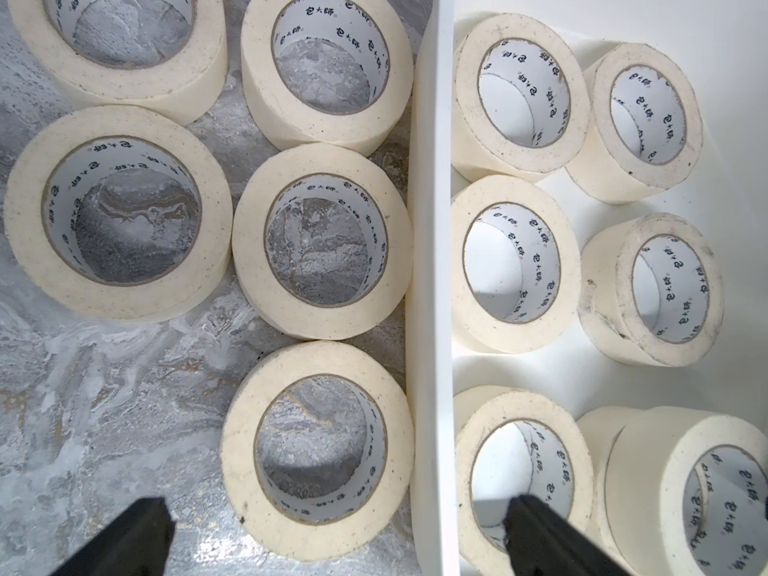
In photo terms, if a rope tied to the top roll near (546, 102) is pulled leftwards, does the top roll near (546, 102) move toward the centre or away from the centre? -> toward the centre
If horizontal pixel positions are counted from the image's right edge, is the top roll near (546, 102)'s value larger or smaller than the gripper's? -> smaller
